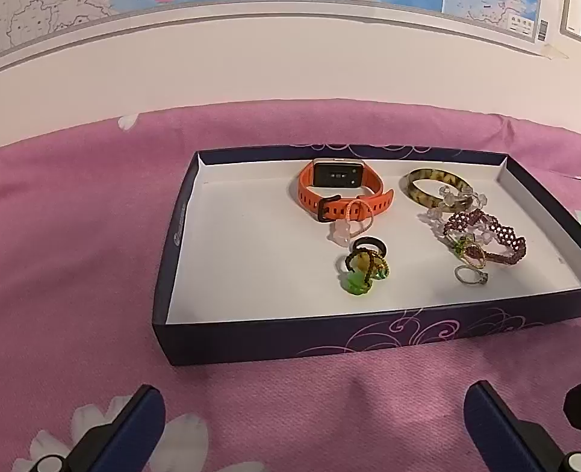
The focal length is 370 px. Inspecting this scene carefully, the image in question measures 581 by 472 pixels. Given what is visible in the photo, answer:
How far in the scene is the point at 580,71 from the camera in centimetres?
36.4

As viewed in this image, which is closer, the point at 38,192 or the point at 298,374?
the point at 298,374

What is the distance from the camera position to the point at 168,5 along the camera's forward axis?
12.40 inches

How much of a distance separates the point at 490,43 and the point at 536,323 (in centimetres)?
34.2

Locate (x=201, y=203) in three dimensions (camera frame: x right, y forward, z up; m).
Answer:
(-0.072, 0.295, 0.027)

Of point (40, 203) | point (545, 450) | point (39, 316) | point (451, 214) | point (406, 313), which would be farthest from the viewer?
point (40, 203)

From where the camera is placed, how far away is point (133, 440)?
0.268 ft

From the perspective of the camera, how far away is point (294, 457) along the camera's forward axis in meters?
0.139

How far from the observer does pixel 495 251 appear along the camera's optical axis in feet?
0.808

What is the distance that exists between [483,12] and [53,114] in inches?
19.72

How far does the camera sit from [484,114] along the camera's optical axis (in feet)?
1.319

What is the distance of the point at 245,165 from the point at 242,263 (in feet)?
0.370

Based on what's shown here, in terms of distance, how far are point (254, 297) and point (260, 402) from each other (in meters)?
0.068

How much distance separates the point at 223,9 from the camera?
32.4 cm

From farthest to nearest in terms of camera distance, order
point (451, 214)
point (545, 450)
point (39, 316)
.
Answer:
point (451, 214), point (39, 316), point (545, 450)

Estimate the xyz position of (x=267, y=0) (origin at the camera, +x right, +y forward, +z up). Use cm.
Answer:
(-2.6, 32.3, 24.2)

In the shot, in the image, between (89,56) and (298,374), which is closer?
(298,374)

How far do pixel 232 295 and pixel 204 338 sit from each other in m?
0.053

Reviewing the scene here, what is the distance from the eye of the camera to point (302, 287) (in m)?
0.220

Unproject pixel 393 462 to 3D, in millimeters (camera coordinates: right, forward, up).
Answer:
(44, 134, -97)

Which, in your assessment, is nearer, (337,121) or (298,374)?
(298,374)

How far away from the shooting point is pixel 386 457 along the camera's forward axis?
0.137 metres

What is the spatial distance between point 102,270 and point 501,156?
0.372 meters
